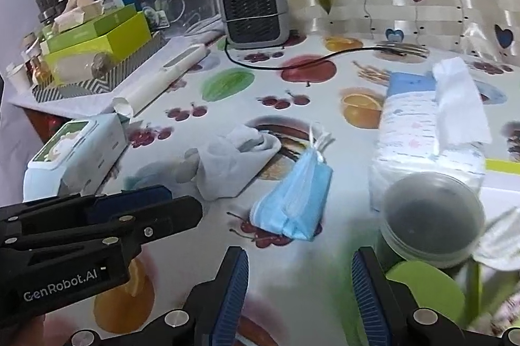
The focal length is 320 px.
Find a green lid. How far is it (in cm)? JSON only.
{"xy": [426, 290], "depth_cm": 15.1}
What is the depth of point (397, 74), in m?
0.307
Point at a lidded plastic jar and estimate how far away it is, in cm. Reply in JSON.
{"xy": [429, 217], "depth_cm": 18.5}
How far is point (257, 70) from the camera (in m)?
0.488
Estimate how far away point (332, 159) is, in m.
0.318
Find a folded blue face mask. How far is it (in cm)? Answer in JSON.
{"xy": [296, 198], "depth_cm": 25.4}
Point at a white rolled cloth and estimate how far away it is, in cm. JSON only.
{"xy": [518, 237], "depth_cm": 15.7}
